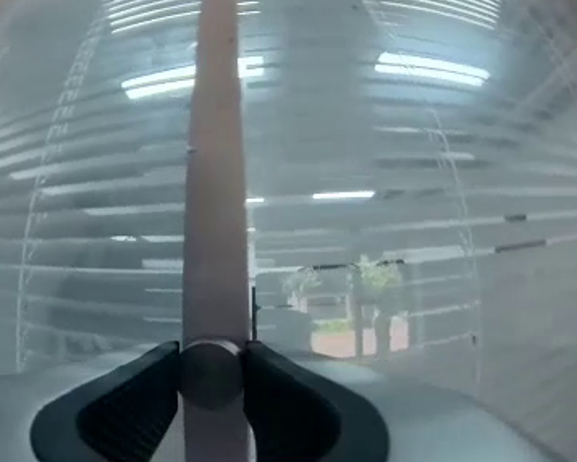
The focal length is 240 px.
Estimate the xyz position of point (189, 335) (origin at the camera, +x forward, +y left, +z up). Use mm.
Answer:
(100, 42, -48)

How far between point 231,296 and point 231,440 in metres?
0.07

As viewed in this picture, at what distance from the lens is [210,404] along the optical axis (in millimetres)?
95

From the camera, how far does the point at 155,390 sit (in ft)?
0.24

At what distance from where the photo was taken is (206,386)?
0.310ft

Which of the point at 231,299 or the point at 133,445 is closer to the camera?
the point at 133,445

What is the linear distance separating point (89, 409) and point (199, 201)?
94 millimetres

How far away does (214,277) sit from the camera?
0.11 metres

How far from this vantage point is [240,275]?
0.11 meters

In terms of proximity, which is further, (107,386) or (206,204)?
(206,204)

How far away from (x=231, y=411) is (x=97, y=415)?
6.7cm

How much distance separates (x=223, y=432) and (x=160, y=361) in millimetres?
54

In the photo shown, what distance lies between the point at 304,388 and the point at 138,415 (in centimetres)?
5.8

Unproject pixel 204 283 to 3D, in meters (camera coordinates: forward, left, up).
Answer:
(0.105, 0.037, -0.024)

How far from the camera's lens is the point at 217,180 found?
0.11 m

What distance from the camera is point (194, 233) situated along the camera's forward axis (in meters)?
0.11

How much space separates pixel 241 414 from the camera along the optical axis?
0.324 feet

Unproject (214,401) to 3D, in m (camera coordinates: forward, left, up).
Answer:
(0.096, 0.029, -0.079)

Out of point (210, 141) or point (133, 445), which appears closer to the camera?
point (133, 445)

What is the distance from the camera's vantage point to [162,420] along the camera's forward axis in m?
0.07
